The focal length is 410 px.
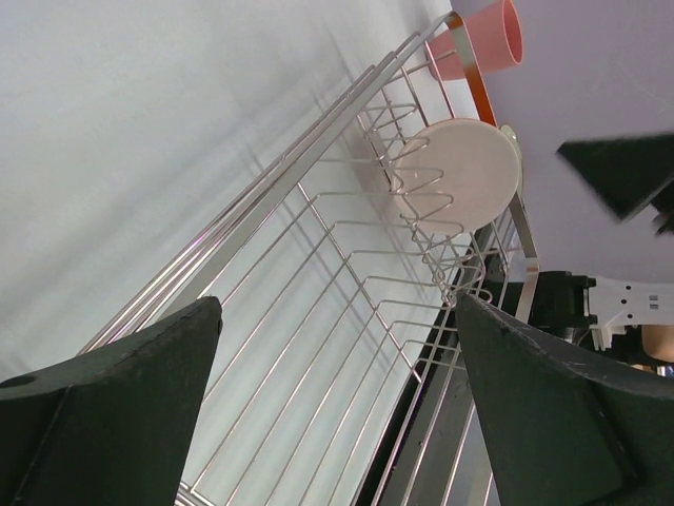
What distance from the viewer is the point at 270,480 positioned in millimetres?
305

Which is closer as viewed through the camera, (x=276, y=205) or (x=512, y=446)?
(x=512, y=446)

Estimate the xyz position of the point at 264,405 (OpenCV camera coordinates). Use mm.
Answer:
(-57, 111, 306)

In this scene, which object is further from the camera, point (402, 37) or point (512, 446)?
point (402, 37)

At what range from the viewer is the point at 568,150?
1.056 feet

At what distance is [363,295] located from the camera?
0.409 meters

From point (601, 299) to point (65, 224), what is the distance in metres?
0.555

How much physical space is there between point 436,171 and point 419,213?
0.049 meters

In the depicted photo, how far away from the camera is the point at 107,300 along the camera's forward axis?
226 millimetres

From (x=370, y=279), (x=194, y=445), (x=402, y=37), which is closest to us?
(x=194, y=445)

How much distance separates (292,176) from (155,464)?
14.0 centimetres

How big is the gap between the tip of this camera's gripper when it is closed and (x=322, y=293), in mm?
209

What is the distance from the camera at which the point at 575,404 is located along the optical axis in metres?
0.074

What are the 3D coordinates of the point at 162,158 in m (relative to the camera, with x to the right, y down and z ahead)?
(-0.112, -0.061, 0.257)

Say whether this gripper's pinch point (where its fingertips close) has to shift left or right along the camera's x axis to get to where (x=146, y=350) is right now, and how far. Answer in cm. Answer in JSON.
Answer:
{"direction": "left", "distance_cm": 4.4}

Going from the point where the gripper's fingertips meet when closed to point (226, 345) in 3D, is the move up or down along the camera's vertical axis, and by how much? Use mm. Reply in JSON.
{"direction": "down", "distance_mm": 44}

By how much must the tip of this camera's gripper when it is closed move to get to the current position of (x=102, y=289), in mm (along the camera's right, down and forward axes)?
(-129, 0, 75)

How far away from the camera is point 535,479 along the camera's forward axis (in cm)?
9.0

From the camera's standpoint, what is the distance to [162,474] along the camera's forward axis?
0.104 meters

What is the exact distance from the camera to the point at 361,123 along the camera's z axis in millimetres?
426

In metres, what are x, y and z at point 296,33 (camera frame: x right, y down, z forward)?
(-0.039, -0.197, 0.362)

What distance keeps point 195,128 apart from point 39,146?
94 mm

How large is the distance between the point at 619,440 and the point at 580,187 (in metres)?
0.826

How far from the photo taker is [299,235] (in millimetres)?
346

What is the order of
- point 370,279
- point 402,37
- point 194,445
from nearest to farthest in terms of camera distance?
1. point 194,445
2. point 370,279
3. point 402,37

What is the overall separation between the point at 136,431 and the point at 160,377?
0.59 inches
